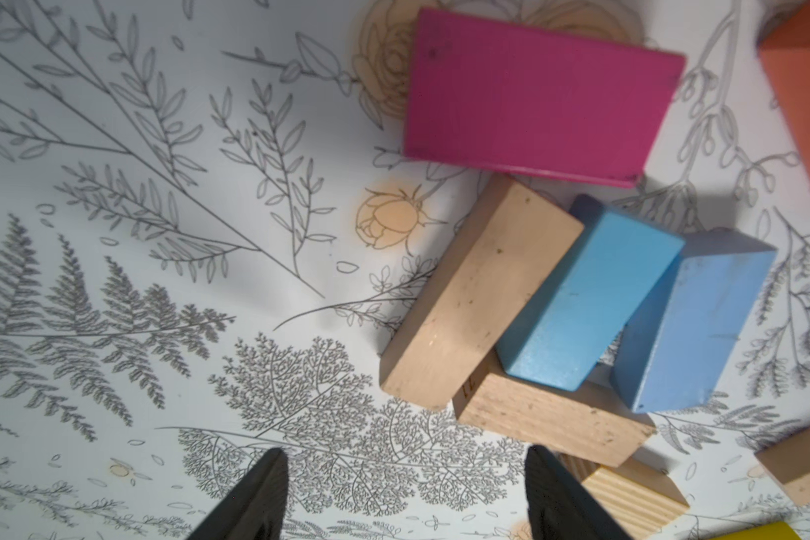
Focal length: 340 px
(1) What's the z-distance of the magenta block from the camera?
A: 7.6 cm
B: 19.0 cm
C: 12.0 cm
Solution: A: 7.6 cm
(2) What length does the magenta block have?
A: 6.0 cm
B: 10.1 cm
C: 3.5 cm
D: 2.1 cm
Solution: A: 6.0 cm
